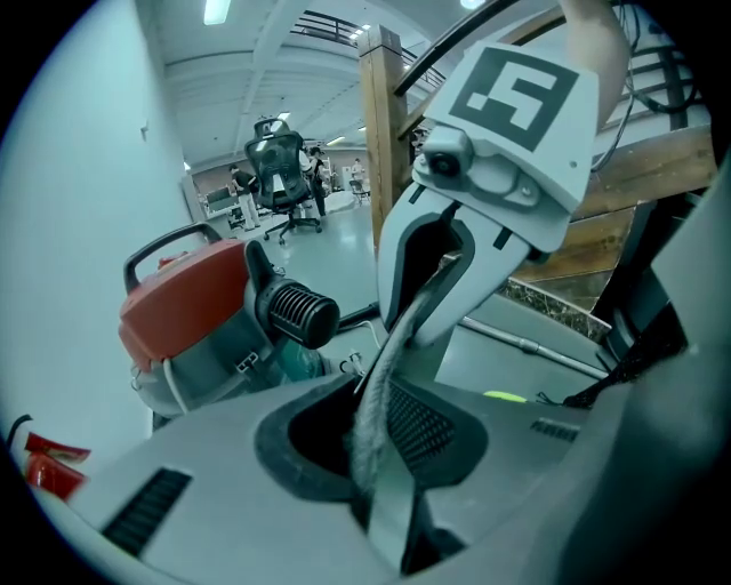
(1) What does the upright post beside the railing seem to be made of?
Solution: It seems to be made of wood.
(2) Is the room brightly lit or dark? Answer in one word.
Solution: Bright
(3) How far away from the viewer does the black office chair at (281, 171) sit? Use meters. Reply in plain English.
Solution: Roughly 1.34 m from the viewpoint.
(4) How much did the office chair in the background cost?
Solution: I can't tell the chair's price from a photo.
